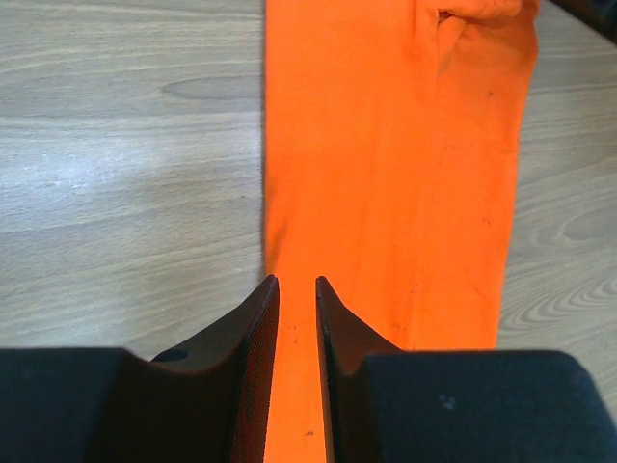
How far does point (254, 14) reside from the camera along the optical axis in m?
0.228

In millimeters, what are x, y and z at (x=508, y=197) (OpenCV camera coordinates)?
(164, -32, 312)

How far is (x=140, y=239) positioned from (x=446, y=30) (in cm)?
25.2

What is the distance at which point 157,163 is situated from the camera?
220 millimetres

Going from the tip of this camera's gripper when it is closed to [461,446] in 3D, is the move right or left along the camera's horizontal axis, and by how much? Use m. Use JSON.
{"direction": "right", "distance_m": 0.018}

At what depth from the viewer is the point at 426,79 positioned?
269 mm

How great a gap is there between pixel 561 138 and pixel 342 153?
21.3cm

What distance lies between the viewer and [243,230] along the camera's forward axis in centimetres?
24.3

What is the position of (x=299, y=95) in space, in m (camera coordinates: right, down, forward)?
(-0.008, -0.090, 0.241)

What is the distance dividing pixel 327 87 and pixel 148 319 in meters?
0.185

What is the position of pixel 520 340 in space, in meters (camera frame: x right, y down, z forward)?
(0.191, 0.096, 0.343)

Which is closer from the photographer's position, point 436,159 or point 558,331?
point 436,159

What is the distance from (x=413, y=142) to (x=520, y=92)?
10.6cm

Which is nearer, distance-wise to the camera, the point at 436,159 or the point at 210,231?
the point at 210,231

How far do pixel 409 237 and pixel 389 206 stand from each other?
2.9cm

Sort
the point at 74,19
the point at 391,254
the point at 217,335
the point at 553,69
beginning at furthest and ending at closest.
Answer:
the point at 553,69 > the point at 391,254 > the point at 74,19 > the point at 217,335

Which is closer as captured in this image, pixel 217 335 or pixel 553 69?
pixel 217 335

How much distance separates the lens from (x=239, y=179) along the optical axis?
0.780 feet

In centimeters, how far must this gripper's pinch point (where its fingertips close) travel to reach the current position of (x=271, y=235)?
10.2

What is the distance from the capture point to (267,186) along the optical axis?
0.795 ft

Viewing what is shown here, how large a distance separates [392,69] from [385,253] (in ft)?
0.422

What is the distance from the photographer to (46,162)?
7.92 inches

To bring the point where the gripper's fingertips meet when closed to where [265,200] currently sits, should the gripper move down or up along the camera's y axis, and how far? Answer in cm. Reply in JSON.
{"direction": "up", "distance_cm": 4.2}

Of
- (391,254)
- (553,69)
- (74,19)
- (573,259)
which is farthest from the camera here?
(573,259)

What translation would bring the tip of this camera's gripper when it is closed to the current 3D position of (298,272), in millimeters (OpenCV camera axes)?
(-2, 6, 107)

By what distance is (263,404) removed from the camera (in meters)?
0.102

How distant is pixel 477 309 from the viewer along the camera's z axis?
0.316 meters
